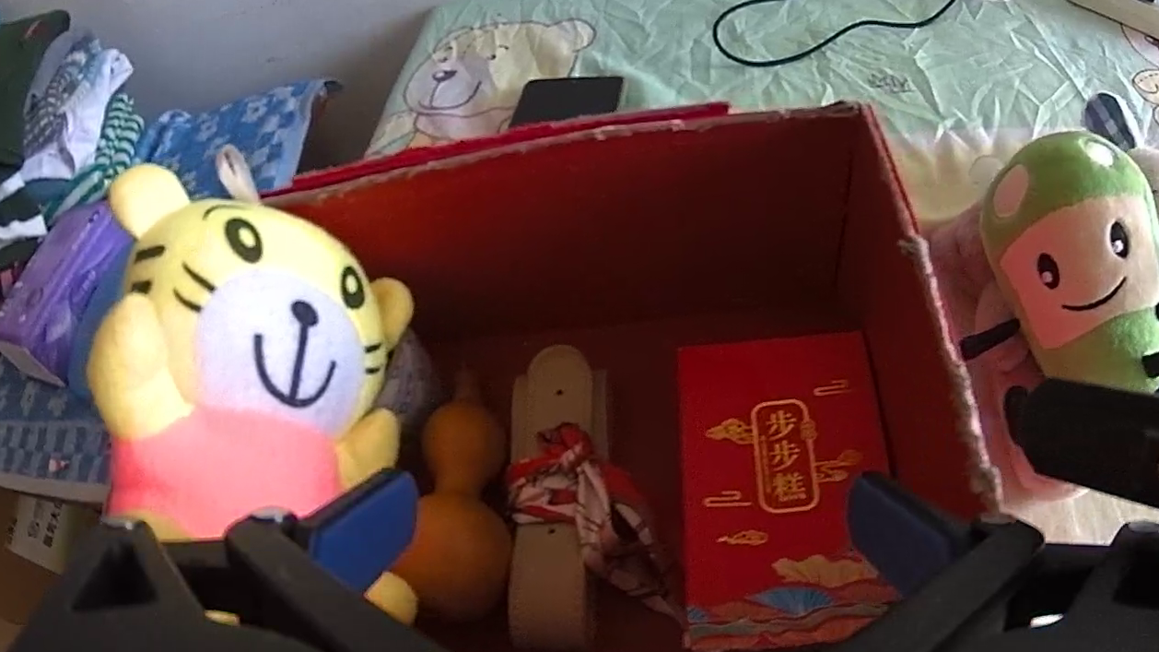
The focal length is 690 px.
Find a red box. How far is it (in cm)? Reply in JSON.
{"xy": [923, 287], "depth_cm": 19.3}
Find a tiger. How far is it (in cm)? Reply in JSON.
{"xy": [251, 361], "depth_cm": 20.1}
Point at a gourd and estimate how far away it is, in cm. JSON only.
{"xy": [458, 527], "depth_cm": 25.1}
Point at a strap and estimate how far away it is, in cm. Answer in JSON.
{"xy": [553, 587], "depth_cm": 24.5}
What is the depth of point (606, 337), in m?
0.35
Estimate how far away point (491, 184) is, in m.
0.27
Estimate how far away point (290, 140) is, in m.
0.53
